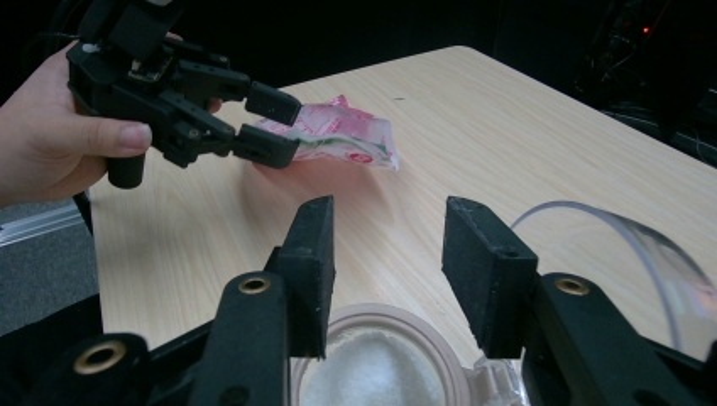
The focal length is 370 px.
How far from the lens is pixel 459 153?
0.41 meters

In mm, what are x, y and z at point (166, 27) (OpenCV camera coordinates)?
(-103, -95, 196)

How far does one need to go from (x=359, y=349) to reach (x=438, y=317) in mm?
110

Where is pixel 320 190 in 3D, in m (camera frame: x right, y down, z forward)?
(-0.036, -0.014, 0.367)

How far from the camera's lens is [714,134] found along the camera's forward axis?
1.53 m

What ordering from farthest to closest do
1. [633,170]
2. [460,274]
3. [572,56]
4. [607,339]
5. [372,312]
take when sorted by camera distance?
[572,56], [633,170], [372,312], [460,274], [607,339]

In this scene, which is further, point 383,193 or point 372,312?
point 383,193

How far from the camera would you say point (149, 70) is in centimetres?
21.6

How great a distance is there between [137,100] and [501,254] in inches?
8.27

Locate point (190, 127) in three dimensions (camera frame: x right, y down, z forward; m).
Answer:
(-0.098, -0.045, 0.215)

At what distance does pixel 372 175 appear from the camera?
385 millimetres

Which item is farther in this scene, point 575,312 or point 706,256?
point 706,256

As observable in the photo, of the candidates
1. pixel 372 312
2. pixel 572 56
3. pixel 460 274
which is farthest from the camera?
pixel 572 56

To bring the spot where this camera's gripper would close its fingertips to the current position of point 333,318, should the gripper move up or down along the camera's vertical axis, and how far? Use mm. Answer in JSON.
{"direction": "down", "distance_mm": 45}

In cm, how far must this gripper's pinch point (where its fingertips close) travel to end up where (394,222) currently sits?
22.6

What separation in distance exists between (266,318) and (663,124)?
5.973ft

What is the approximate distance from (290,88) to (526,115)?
0.32 metres

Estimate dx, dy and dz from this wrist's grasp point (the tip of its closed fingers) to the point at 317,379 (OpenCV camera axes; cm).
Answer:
(-2.7, 7.2, 5.5)

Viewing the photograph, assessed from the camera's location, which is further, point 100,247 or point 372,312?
point 100,247

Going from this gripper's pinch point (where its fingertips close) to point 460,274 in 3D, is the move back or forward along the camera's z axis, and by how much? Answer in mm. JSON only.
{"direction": "back", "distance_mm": 19}

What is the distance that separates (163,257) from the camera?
11.99 inches

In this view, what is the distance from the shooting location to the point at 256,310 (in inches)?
2.48

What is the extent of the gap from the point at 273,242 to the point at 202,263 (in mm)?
60

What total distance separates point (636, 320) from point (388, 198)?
219 mm

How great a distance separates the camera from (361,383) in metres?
0.18

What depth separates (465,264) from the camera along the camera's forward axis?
0.09m

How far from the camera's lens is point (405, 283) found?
0.29 metres
